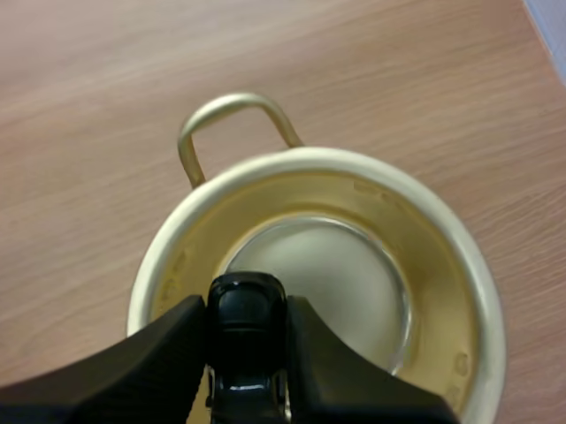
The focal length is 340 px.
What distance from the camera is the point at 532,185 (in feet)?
0.737

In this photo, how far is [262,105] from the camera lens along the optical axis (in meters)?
0.252

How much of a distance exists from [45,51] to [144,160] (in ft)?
0.438

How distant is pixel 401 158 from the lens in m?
0.236

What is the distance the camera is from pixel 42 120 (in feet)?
0.875

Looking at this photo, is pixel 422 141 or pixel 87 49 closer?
pixel 422 141

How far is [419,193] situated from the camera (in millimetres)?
157

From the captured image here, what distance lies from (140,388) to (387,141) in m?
0.216

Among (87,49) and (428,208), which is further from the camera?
(87,49)

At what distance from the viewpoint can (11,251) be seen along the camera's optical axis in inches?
9.81

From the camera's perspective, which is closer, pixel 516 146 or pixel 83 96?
pixel 516 146

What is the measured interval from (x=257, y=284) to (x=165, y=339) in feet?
0.118

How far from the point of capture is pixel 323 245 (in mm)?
215

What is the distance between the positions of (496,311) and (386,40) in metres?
0.203

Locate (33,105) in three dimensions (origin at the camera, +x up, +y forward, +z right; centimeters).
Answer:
(8.8, 27.0, -20.0)

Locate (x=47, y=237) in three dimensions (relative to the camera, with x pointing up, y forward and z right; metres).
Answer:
(-0.016, 0.249, -0.174)

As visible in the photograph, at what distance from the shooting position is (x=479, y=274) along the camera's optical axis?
0.150 meters
